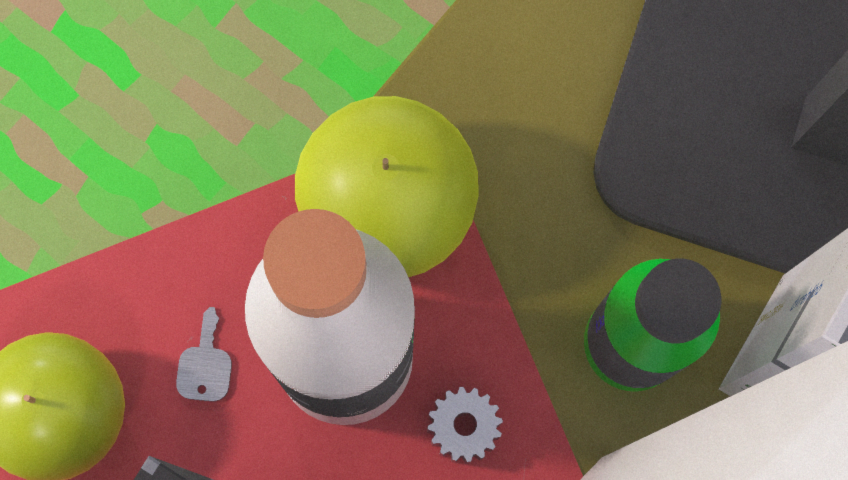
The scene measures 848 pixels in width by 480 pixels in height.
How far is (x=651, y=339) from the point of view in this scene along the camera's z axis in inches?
22.56

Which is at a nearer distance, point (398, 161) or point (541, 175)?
point (398, 161)

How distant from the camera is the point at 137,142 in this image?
1.339 m

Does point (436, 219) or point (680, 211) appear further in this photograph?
point (680, 211)

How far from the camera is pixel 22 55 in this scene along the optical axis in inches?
53.29

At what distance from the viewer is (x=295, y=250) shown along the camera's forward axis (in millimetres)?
445

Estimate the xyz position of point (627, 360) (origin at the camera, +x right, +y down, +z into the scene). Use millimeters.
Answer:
(81, 48, 599)

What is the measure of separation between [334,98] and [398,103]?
2.373 feet

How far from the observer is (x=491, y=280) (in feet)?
2.226

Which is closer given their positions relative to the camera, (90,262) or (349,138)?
(349,138)

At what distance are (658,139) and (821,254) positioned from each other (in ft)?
0.349

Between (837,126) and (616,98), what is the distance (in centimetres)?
10.1

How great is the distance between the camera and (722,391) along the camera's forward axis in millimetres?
670

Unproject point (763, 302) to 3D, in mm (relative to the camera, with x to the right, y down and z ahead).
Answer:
(152, 28, 679)

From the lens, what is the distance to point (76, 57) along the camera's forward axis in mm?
1354

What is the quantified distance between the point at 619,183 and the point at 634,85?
47 mm

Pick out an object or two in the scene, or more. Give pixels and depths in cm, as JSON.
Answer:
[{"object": "gear", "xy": [472, 411], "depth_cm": 64.9}]

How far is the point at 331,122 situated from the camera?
63.2cm
